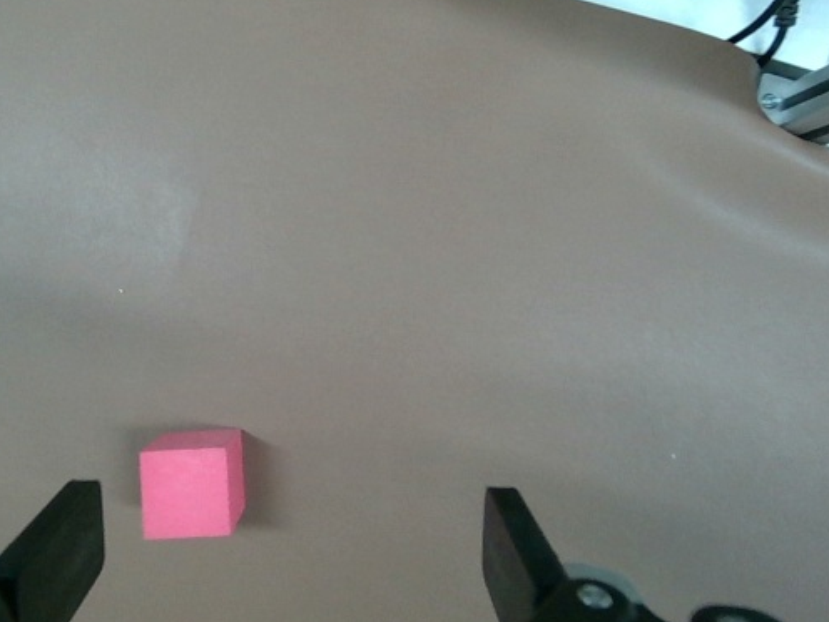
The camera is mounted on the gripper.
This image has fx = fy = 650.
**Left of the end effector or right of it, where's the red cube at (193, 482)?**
Left.

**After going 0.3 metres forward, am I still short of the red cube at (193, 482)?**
No.

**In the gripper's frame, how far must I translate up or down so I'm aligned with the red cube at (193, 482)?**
0.098 metres down.

